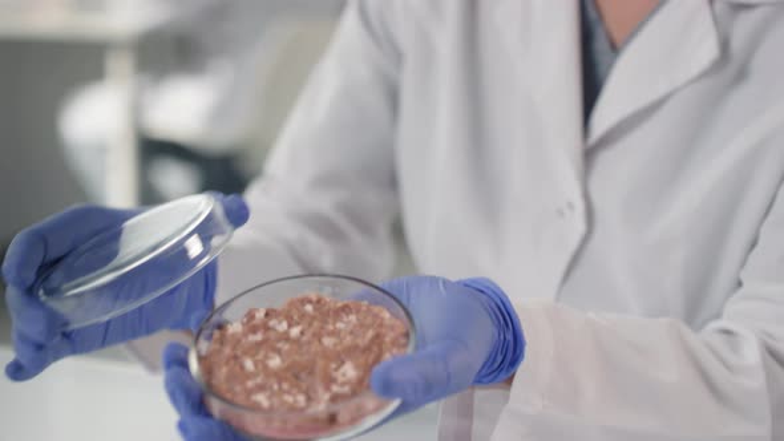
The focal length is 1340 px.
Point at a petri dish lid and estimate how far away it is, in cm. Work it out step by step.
Pixel: (136, 261)
Opposite edges: (47, 304), (225, 214)
Apparent span = sqrt((225 - 47)^2 + (304 - 214)^2) = 199 px
Actual span ≈ 9.5 cm
Distance = focal length * actual span / apparent span = 1340 * 9.5 / 199 = 64.0 cm
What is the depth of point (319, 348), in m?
0.603
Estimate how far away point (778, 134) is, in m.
0.746
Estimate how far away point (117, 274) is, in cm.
61.8
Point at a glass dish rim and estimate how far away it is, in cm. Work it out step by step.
Pixel: (331, 407)
Opposite edges: (190, 369), (413, 327)
Apparent span = sqrt((413 - 190)^2 + (369 - 327)^2) = 227 px
Actual span ≈ 10.0 cm
Distance = focal length * actual span / apparent span = 1340 * 10.0 / 227 = 59.0 cm
